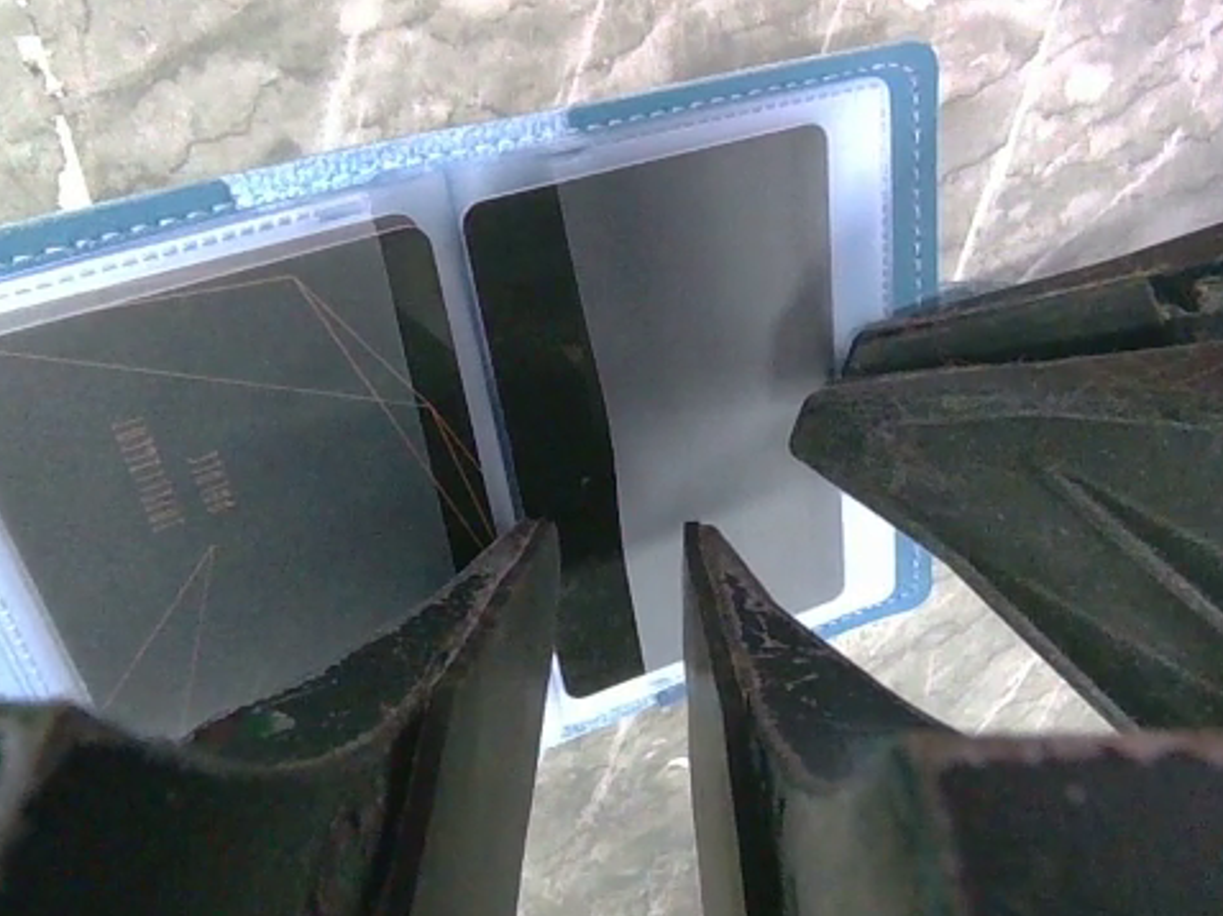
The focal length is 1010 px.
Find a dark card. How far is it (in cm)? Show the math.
Location: (228, 469)
Opposite edges: (17, 545), (470, 427)
Size in pixels = sqrt((470 - 17)**2 + (545 - 427)**2) = 468 px
Physical size ~ 5.9 cm
Distance = focal length * physical size / size in pixels = 1010 * 5.9 / 468 = 12.7 cm
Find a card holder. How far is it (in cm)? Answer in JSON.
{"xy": [177, 438], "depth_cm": 12.9}
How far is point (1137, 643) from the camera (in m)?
0.129
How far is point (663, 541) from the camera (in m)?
0.168
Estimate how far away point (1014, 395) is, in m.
0.121
